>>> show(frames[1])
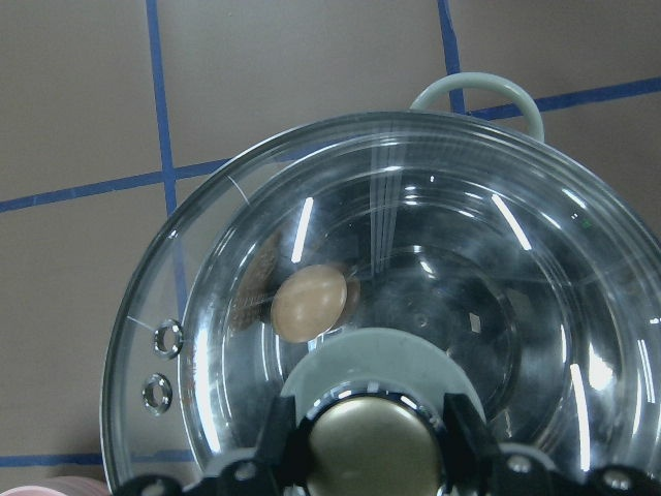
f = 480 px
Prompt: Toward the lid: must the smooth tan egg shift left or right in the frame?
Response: Right

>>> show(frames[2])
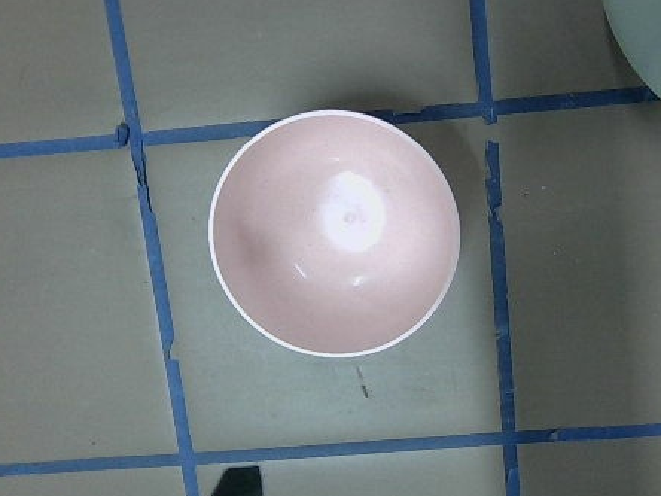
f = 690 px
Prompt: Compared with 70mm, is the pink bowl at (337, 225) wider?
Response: Yes

